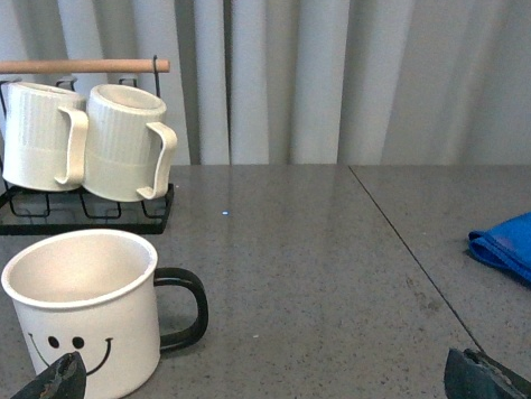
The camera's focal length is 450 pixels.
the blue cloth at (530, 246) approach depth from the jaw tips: 30cm
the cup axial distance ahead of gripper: 13cm
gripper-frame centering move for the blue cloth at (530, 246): 29cm to the right; 13cm down
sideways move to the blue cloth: 29cm to the right
